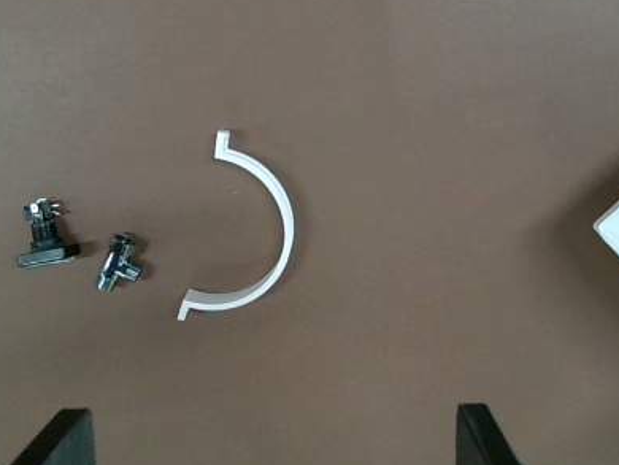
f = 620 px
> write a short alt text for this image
Wrist camera view of a few small parts spread out on a plain brown surface, with dark gripper fingers at the bottom edge.
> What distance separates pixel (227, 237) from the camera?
It's roughly 614 mm from the lens.
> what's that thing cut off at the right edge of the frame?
It's a white object with only a corner showing, so I can't tell what it is.
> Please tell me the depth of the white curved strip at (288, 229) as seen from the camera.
599 mm, roughly.
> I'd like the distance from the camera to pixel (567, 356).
That's 631 mm.
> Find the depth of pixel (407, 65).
Somewhere near 561 mm.
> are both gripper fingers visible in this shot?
Yes, both are.
